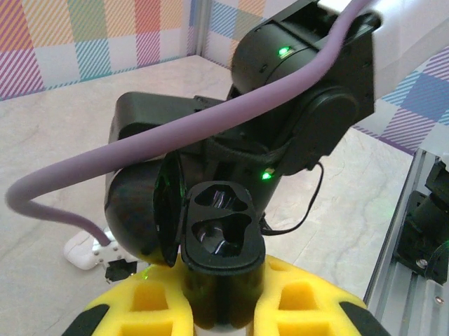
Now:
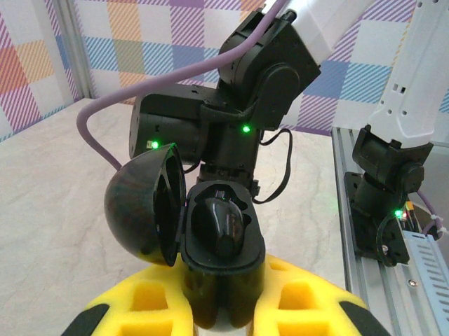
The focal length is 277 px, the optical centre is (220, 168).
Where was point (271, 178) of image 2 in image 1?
[336, 170]
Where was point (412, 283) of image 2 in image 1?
[438, 300]
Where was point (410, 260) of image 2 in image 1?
[446, 283]
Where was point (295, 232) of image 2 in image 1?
[343, 219]
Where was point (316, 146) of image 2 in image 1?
[392, 159]
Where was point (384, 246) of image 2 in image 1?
[424, 261]
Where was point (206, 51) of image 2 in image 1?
hidden
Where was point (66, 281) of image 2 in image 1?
hidden
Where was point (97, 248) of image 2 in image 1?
hidden
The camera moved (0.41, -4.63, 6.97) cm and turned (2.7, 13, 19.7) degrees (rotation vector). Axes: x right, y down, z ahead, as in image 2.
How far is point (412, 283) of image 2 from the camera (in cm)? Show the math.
In image 1: (438, 300)
Lens distortion: small
With the camera's turn undone = (438, 300) rotated by (-2.7, -13, -19.7) degrees = (382, 234)
Parallax in y = 234 - 283 = -49 px
Pixels from centre = 234 - 168 = 66 px
Depth = (focal length × move down - pixels from centre × move ahead) / parallax = (277 × (-4.63) - 66 × 6.97) / (-49) = (-1282.51 - 460.02) / (-49) = -1742.53 / (-49) = 35.6 cm
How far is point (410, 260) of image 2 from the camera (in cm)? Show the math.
In image 1: (446, 283)
Lens distortion: small
With the camera's turn undone = (446, 283) rotated by (-2.7, -13, -19.7) degrees = (382, 217)
Parallax in y = 217 - 260 = -43 px
Pixels from centre = 217 - 168 = 49 px
Depth = (focal length × move down - pixels from centre × move ahead) / parallax = (277 × (-4.63) - 49 × 6.97) / (-43) = (-1282.51 - 341.53) / (-43) = -1624.04 / (-43) = 37.8 cm
